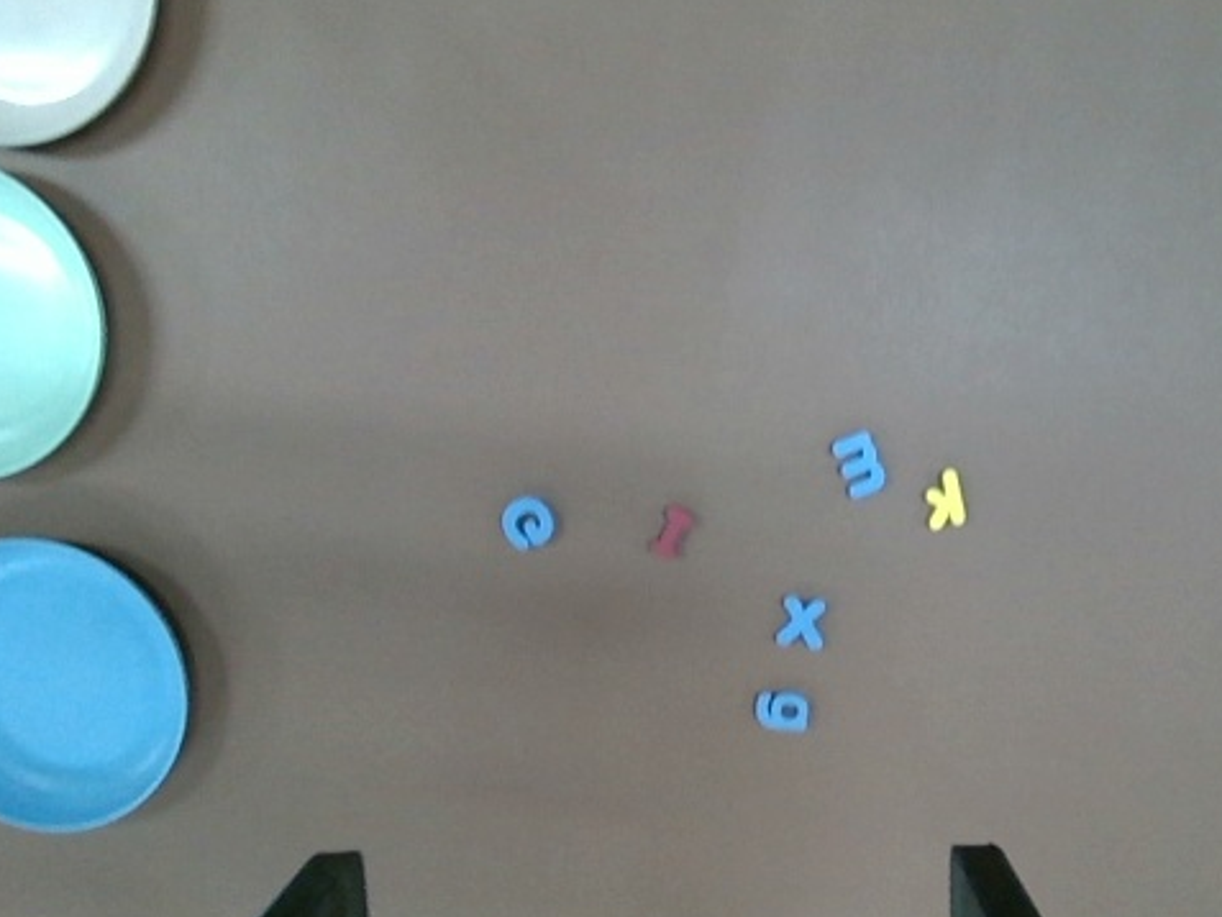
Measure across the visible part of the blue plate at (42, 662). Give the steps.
True span ≈ 19.6 cm
Edge pixels: (44, 541), (44, 828)
Apparent span = 828 - 541 = 287 px
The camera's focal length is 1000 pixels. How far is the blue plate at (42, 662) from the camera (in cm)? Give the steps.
Distance = focal length × true span / apparent span = 1000 × 19.6 / 287 = 68.3 cm
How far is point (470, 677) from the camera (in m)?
0.644
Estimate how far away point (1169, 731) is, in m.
0.615
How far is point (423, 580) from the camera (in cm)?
63.6
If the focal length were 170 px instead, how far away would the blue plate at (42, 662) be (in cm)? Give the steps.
Distance = focal length × true span / apparent span = 170 × 19.6 / 287 = 11.6 cm
